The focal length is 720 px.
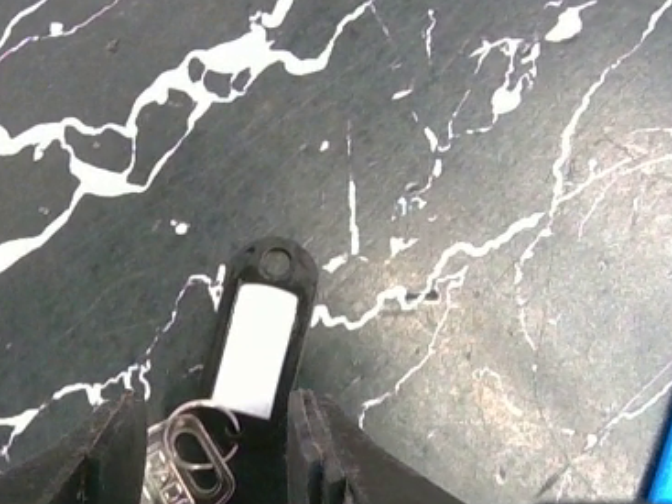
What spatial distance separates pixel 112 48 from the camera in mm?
180

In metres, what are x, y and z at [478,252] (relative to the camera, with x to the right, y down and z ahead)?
(0.032, 0.000, 0.171)

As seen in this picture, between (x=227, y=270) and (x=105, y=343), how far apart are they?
3.5 cm

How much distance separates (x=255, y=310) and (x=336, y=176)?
0.121 feet

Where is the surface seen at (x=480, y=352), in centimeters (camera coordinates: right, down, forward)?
(3.3, 2.3, 16.8)

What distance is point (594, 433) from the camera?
0.540ft

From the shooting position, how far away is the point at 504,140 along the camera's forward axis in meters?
0.175

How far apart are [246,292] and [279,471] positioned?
4.3 centimetres

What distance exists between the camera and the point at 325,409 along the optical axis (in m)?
0.127

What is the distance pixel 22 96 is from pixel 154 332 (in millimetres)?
69

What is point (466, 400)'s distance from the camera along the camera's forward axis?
166 millimetres

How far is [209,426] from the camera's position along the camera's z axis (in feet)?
0.538

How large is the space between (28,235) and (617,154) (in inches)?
5.56

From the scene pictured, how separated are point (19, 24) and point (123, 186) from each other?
2.02 inches

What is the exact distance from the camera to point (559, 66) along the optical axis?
17.8cm

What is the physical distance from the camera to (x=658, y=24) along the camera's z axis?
0.180m

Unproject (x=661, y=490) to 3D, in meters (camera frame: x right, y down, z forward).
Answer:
(0.070, 0.051, 0.159)

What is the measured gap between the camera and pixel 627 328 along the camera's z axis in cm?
16.8
